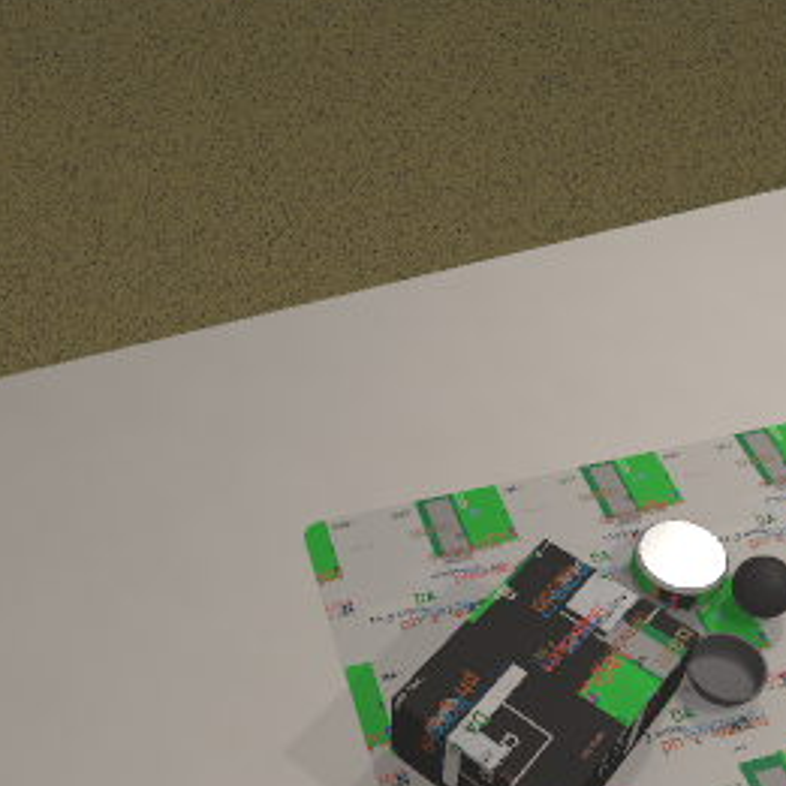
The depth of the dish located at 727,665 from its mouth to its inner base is 18mm.
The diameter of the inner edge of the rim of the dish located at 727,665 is 64mm.
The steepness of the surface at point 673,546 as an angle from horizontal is 0 degrees.
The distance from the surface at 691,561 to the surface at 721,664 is 96mm.
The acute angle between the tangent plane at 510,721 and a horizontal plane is 0 degrees.
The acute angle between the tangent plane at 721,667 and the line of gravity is 88 degrees.
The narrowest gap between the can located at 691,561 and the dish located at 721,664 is 36mm.
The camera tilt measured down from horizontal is 44 degrees.
